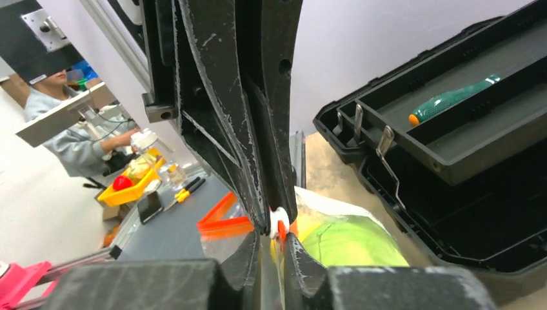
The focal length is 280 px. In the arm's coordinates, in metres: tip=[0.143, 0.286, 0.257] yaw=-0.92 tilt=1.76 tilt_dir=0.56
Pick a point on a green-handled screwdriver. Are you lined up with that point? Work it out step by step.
Green-handled screwdriver: at (449, 98)
Where the gripper would land, going straight down: (274, 227)
Gap right in the image ≈ 0.154 m
Gap up in the image ≈ 0.134 m
Image right, in the arm's axes = (cos(yaw), sin(yaw)) = (cos(-0.92), sin(-0.92)) = (0.606, -0.796)
Image up, in the arm's axes = (-sin(yaw), cos(yaw)) = (0.796, 0.606)
Move = gap right × image right + gap up × image up = 0.154 × (0.606, -0.796) + 0.134 × (0.796, 0.606) = (0.200, -0.041) m
Target = tip + move = (0.143, 0.286) + (0.200, -0.041) = (0.343, 0.245) m
Length of the move = √(0.200² + (-0.041)²) = 0.204 m
Lined up (within 0.02 m)? 0.204 ≥ 0.02, so no
